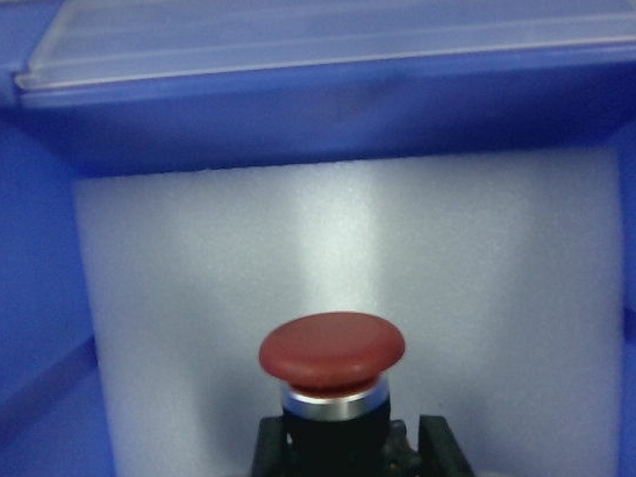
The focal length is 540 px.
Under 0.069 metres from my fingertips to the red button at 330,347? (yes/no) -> yes
